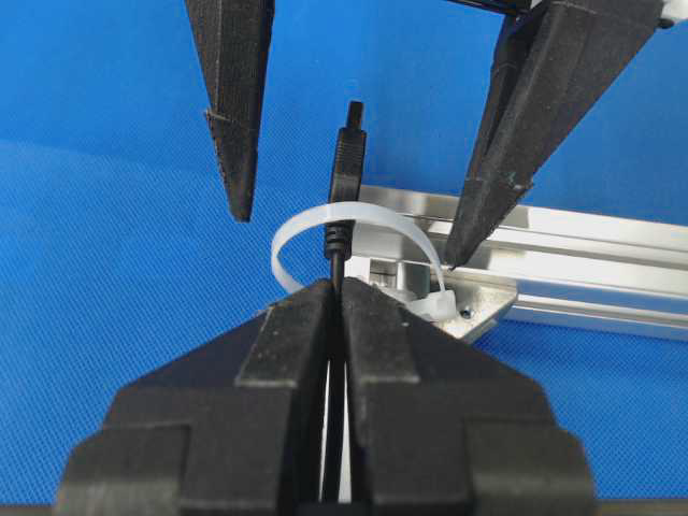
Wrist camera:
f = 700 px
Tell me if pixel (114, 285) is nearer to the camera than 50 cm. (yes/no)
yes

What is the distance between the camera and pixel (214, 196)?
25.3 cm

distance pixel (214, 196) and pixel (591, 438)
15.1 cm

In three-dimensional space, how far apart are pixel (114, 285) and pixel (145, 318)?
1.7 cm

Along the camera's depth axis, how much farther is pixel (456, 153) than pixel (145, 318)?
5.1 cm

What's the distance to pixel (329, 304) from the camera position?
14.2 cm

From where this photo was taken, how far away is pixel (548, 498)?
7.7 cm

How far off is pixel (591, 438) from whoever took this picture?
21.9 cm

